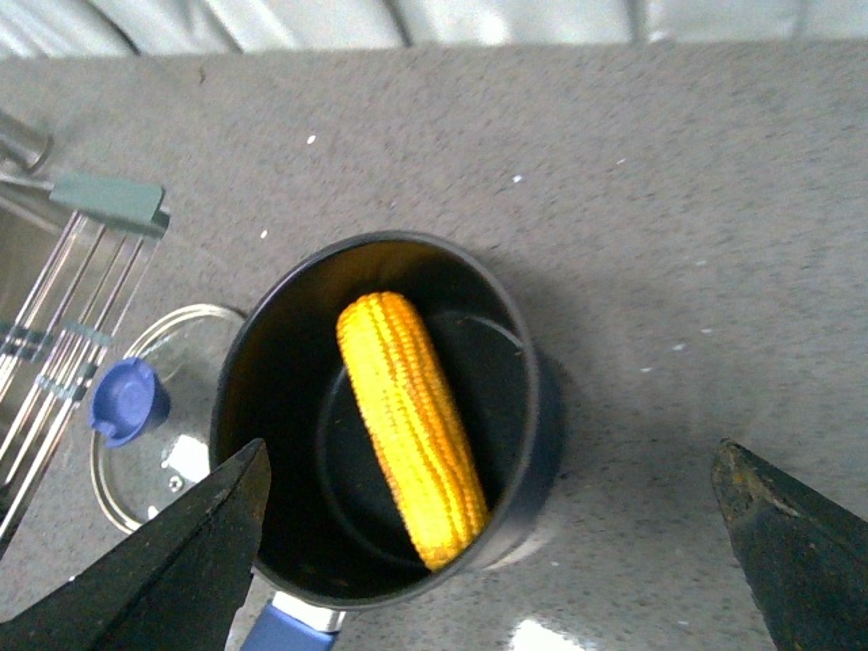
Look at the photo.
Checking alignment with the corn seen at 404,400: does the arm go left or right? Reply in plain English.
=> Compared with the jaws, the corn seen at 404,400 is off to the left.
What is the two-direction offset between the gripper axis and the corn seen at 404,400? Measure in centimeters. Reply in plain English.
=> To center the corn seen at 404,400 on the tool axis, the gripper moves 2.4 cm left and 10.2 cm down.
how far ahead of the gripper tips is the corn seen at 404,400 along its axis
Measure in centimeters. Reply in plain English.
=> The corn seen at 404,400 lies ahead of the gripper tips, along the gripper axis, by 14.9 cm.
